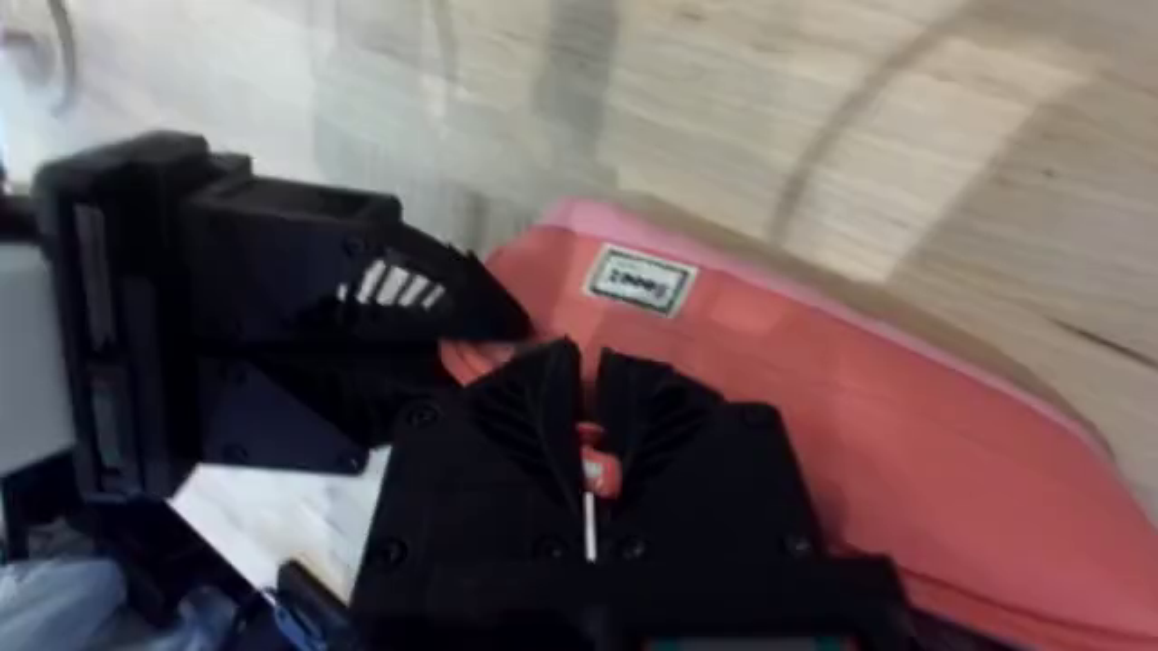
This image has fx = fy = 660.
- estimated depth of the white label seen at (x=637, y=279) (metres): 0.23
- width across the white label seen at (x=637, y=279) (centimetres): 2
